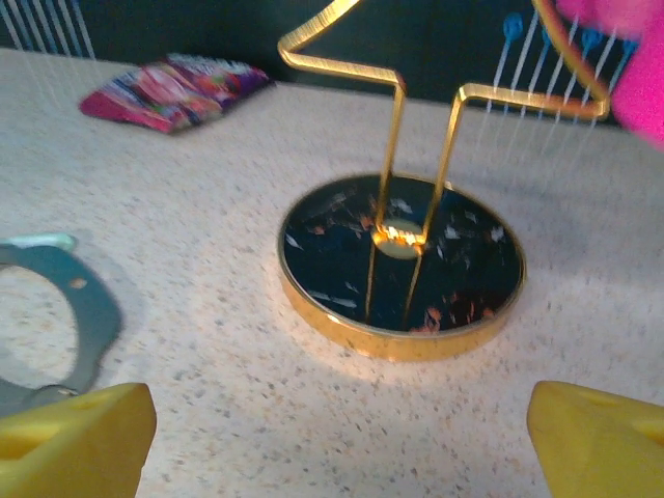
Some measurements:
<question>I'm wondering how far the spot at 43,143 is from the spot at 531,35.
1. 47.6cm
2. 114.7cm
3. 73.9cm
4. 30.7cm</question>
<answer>1</answer>
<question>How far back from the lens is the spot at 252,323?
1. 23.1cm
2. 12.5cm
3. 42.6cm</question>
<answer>1</answer>
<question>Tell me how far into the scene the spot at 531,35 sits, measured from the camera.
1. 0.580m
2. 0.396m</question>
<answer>2</answer>
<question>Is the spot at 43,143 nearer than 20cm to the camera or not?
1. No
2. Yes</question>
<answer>1</answer>
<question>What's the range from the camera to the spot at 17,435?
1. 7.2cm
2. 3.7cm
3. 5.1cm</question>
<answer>1</answer>
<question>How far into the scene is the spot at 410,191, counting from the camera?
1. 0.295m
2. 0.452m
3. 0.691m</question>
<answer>1</answer>
